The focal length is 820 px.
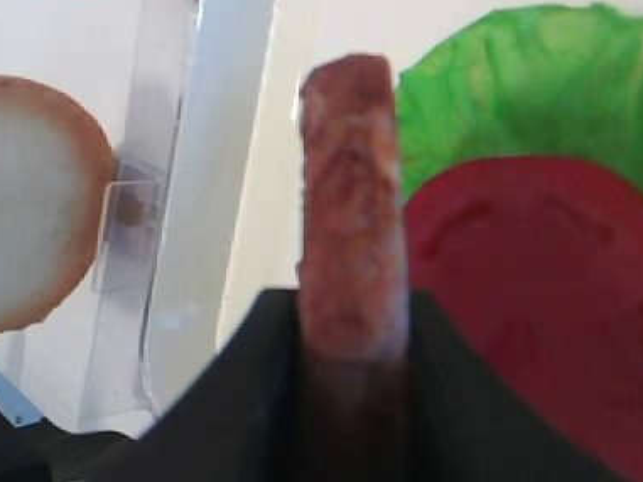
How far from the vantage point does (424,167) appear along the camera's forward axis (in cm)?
20.1

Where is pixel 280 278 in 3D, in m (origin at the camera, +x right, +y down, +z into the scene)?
(-0.013, 0.012, 0.275)

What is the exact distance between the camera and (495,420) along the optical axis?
83mm

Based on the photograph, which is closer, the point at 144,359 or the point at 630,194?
the point at 630,194

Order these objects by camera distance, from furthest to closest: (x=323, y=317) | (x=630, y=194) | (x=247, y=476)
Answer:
(x=630, y=194), (x=323, y=317), (x=247, y=476)

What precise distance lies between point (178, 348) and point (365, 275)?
0.204 metres

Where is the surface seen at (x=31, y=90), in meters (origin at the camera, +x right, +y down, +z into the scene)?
(-0.099, -0.052, 0.283)

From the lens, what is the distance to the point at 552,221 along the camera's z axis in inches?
6.55

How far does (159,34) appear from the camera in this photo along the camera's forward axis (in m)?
0.294

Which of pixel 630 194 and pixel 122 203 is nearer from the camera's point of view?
pixel 630 194

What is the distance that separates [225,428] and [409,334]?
2.9 cm

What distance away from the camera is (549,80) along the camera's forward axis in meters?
0.176

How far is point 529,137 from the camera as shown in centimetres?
18.1

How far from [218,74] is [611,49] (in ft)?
0.440

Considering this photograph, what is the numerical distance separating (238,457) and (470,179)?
116 millimetres

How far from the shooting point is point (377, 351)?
0.323ft

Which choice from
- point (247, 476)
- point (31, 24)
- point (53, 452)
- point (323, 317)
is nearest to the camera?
point (247, 476)

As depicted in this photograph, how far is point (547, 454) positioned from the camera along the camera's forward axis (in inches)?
3.03

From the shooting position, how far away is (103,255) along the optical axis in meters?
0.316

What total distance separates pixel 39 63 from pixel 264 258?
15.6 centimetres

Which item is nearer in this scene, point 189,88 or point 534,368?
point 534,368

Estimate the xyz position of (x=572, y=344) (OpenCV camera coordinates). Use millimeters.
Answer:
(49, 20, 163)

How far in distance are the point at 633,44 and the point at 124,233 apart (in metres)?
0.203
